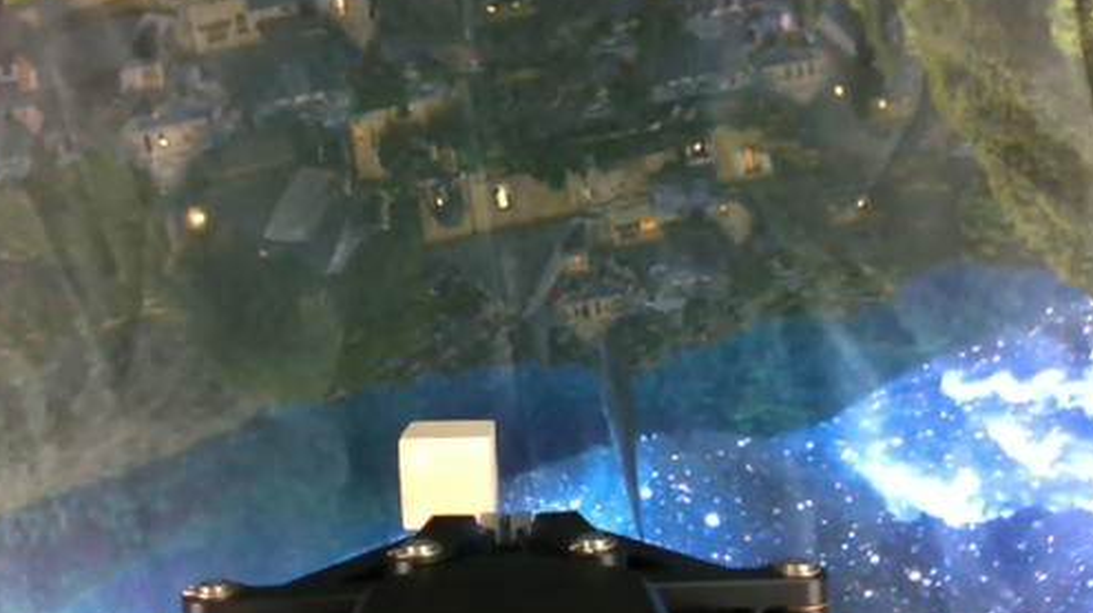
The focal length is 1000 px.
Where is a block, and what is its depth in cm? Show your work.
Pixel: (448, 461)
Endpoints: (399, 475), (496, 475)
Span in pixels = 496 - 399 = 97 px
Real span: about 3.1 cm
Depth = focal length * real span / span in pixels = 1000 * 3.1 / 97 = 32.0 cm
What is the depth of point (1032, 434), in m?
0.34
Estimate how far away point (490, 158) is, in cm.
34.3
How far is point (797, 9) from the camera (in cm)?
33.7
